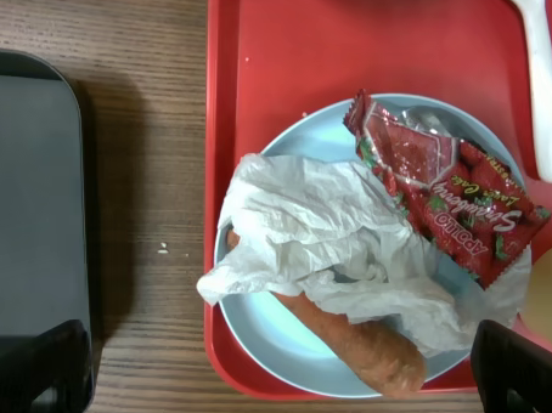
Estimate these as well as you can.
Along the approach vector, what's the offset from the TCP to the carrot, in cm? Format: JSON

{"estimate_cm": 9.1}

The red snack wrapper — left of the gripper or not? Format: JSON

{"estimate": false}

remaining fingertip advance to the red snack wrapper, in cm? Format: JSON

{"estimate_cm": 12.6}

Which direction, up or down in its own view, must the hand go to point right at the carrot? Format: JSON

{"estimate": "down"}

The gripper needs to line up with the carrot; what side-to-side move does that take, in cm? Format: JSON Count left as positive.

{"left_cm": -5.3}

